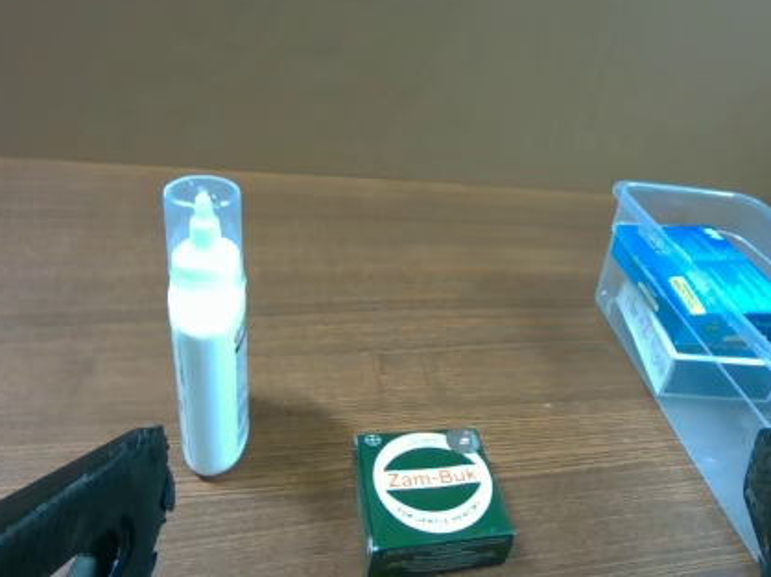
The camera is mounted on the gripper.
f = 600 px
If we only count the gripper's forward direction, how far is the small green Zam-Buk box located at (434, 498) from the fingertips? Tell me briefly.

4.8 inches or so.

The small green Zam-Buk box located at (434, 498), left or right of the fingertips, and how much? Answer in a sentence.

I'd say 0.5 inches left.

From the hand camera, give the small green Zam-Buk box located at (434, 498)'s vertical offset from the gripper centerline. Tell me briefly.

Approximately 5.8 inches down.

